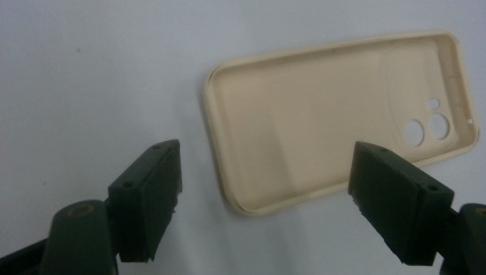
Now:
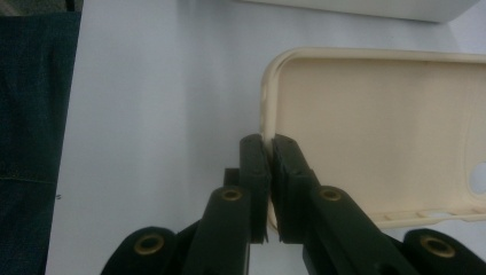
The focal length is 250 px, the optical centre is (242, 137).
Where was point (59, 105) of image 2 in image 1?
out of view
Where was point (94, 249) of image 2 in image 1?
out of view
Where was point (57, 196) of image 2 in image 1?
out of view
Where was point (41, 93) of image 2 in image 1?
out of view
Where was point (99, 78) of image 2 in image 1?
out of view
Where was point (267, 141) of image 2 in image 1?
moved
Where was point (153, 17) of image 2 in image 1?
out of view
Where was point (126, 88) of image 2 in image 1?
out of view
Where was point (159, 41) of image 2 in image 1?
out of view
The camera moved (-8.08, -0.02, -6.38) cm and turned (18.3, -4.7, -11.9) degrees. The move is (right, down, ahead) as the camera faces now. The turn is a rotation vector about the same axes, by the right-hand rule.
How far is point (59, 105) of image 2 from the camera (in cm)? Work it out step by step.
In image 1: out of view, so can't triangulate
Depth ~ 21.9 cm
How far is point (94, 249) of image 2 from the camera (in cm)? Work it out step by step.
In image 1: out of view, so can't triangulate
Depth ~ 15.3 cm
